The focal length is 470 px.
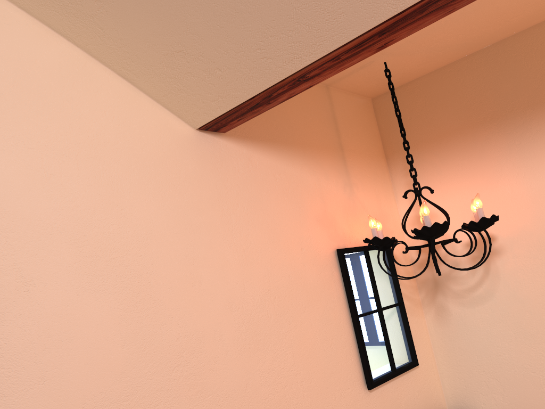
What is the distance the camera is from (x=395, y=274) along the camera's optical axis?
2231mm

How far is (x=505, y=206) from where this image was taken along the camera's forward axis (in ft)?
7.49

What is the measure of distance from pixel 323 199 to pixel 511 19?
1.15 meters

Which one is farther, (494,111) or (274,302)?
(494,111)

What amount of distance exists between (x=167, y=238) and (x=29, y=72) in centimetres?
64

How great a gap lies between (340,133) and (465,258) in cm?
91

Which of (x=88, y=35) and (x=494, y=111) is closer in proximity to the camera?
(x=88, y=35)

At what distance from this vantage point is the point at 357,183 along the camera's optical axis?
8.08 ft

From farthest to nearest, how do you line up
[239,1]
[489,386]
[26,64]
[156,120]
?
[489,386] → [156,120] → [26,64] → [239,1]

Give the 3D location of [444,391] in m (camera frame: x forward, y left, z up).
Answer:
(2.56, -0.93, -0.91)

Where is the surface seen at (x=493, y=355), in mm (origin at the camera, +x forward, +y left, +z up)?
(2362, -1107, -661)

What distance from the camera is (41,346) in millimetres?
1227

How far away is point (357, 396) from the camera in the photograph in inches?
81.4

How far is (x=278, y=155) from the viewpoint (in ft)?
6.79

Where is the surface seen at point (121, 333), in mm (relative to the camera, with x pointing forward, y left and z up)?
(1384, 443, -322)

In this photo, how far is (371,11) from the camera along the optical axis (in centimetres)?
120

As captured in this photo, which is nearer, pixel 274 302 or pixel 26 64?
pixel 26 64

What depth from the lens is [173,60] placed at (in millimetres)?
1490

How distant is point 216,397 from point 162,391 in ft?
0.70

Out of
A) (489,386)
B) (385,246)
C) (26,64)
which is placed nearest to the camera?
(26,64)

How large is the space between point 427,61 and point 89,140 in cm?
175

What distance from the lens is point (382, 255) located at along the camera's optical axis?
2273 mm

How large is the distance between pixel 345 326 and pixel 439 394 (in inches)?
33.4
